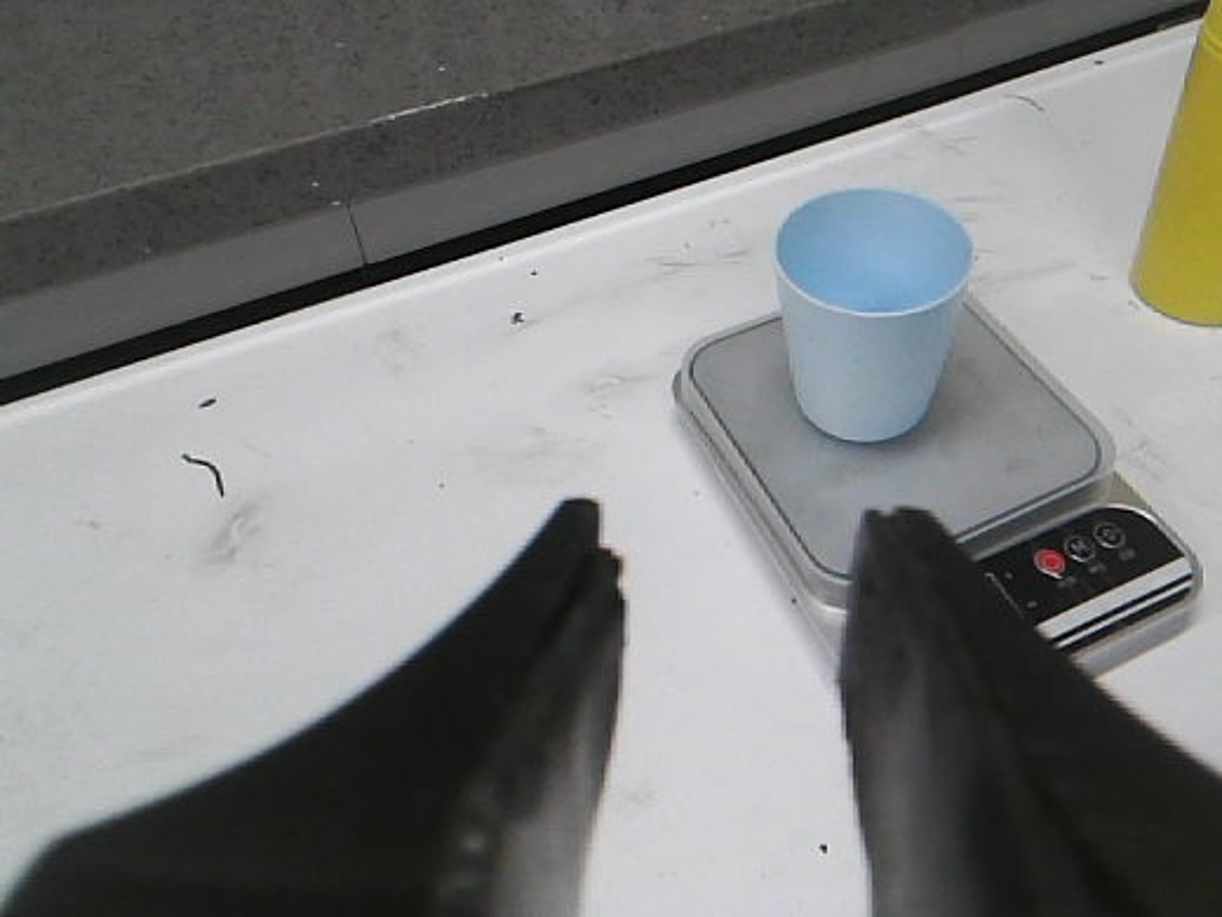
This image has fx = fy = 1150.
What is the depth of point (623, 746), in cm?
41.1
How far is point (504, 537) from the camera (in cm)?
48.0
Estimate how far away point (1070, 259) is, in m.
0.608
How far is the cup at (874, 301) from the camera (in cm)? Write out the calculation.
Physical span ≈ 9.9 cm
Opposite edges: (874, 189), (874, 440)
Span in pixels = 440 − 189 = 251 px
Depth = focal length × physical span / span in pixels = 1150 × 9.9 / 251 = 45.4 cm
